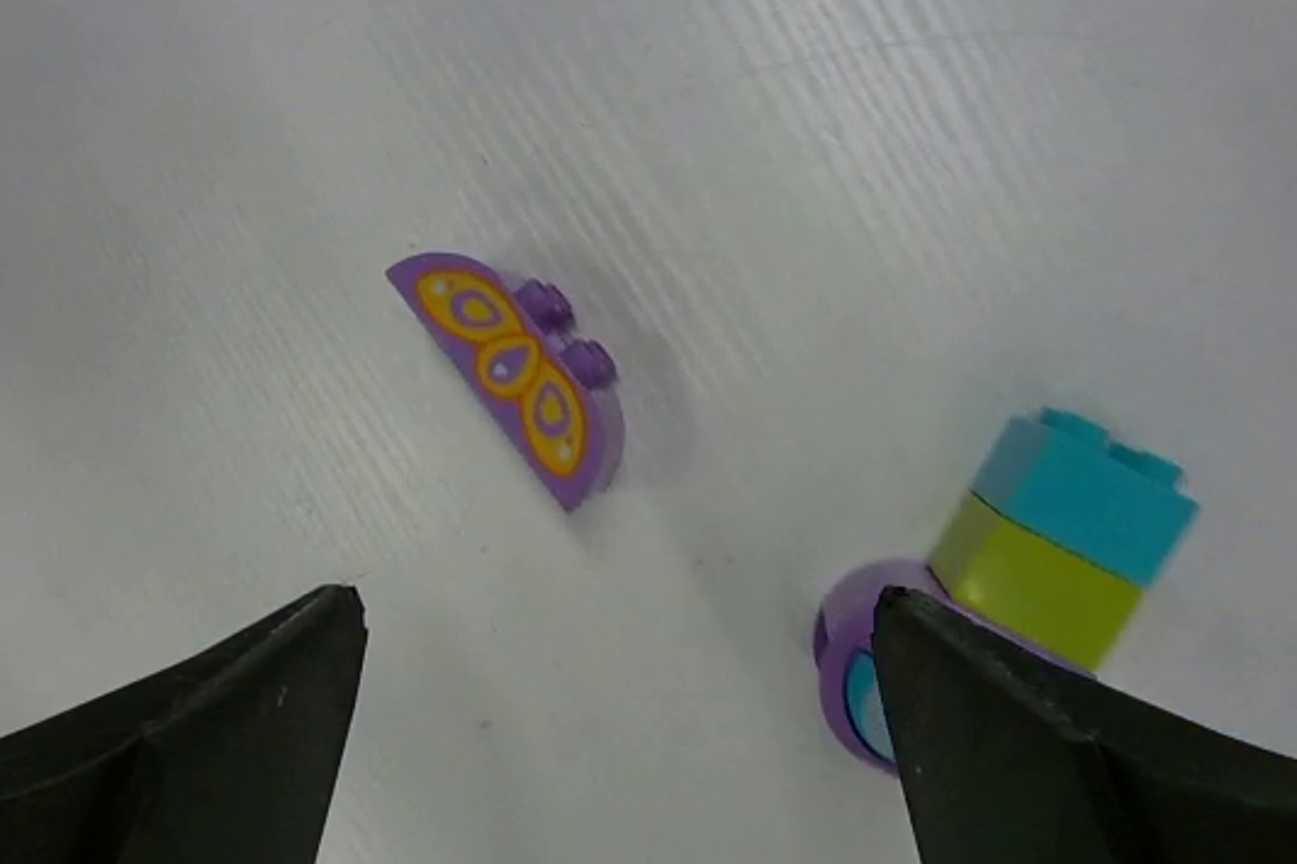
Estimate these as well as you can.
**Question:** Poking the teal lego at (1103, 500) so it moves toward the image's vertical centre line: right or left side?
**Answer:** Right

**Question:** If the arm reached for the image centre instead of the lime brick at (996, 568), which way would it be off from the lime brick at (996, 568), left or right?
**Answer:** Left

